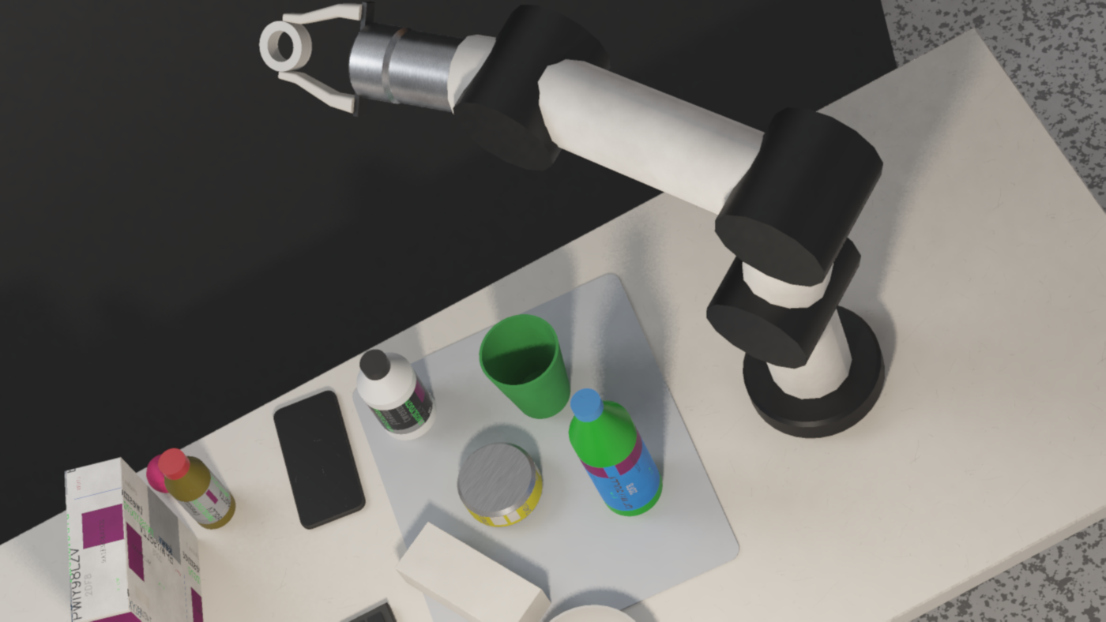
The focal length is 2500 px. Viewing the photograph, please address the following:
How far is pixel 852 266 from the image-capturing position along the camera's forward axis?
2.410m

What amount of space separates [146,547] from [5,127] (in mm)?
540

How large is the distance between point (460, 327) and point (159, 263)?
0.508 m

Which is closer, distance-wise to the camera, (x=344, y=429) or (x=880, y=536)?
(x=880, y=536)

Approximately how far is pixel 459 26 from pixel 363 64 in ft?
1.664

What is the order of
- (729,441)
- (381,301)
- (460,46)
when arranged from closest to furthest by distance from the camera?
(460,46) < (729,441) < (381,301)

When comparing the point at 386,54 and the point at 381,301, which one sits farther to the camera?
the point at 381,301

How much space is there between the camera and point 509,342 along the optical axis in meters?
2.621

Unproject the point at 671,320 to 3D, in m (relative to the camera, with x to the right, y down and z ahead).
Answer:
(0.127, 0.010, 2.666)

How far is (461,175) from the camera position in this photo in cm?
317.1

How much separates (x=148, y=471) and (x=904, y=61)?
4.520 feet

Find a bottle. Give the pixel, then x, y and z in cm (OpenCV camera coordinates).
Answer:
(614, 454), at (6.0, 14.0, 244.4)

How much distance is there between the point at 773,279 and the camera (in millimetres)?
2305

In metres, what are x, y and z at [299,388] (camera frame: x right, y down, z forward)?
(-0.278, 0.085, 2.744)

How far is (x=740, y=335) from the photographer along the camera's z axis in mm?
2423

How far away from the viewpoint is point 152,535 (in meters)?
2.546

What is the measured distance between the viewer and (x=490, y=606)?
2.512 metres

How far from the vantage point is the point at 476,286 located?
3.376 m
